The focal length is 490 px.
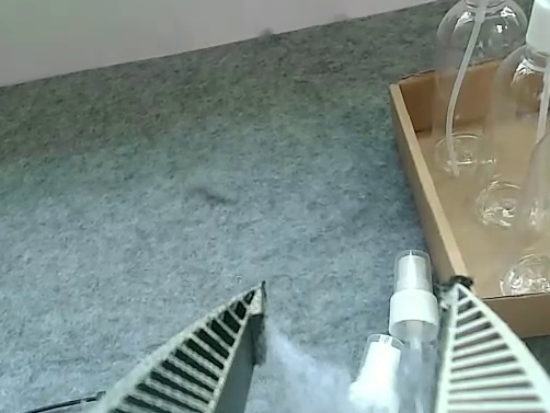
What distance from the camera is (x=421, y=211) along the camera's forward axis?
0.260 metres

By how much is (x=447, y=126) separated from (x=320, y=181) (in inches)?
3.21

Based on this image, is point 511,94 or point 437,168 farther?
point 437,168

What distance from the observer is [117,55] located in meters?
0.453

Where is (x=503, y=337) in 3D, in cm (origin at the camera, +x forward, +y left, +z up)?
(9.9, -4.6, -2.6)

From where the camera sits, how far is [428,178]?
0.242 meters

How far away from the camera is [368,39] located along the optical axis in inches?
15.91

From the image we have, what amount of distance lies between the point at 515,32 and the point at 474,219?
9.5cm

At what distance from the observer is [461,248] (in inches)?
10.17

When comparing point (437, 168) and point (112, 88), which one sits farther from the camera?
point (112, 88)

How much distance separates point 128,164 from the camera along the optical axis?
1.185 feet

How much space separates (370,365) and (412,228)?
0.298 ft

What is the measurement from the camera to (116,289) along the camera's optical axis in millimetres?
288

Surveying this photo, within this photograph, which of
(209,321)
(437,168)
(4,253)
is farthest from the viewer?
(4,253)

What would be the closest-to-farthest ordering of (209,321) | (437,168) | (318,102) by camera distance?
(209,321)
(437,168)
(318,102)

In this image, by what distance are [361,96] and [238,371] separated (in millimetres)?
284

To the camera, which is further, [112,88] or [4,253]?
[112,88]

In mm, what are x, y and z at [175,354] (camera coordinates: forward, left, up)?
(103, 21, -31)

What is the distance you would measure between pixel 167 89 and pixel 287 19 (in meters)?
0.119

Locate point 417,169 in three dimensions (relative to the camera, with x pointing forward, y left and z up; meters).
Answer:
(0.248, -0.072, 0.019)

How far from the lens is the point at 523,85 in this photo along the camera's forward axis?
0.666 ft

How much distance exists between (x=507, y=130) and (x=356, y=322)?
0.113 metres

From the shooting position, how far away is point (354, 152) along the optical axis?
323 millimetres
